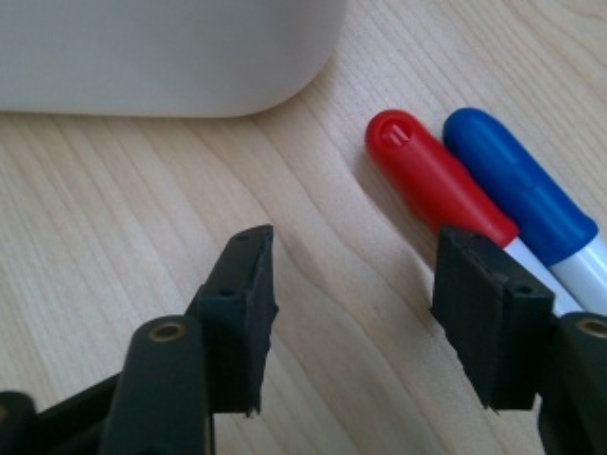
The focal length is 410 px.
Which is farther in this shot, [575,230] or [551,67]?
[551,67]

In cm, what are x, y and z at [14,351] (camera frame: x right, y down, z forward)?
(-7.5, 3.2, 11.0)

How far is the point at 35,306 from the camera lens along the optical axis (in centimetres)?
11.2

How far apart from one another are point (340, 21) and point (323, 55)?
0.011 m

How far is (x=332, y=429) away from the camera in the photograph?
105 mm

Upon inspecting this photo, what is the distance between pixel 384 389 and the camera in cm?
10.7

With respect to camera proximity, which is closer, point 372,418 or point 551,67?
point 372,418

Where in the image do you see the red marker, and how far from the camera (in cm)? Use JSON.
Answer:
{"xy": [435, 179], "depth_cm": 10.7}

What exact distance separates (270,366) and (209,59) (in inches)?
2.96

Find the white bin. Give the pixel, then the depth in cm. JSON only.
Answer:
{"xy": [109, 52], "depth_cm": 8.3}

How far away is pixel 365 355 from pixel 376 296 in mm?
16

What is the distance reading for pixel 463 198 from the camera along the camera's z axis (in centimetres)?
10.6

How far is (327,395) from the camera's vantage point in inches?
4.20

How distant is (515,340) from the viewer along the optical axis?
0.218 feet

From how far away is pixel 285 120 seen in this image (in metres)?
0.123

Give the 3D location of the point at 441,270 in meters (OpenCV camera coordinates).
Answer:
(0.030, 0.009, 0.087)

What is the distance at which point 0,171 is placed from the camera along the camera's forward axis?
12.0cm

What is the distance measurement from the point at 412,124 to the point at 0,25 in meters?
0.092
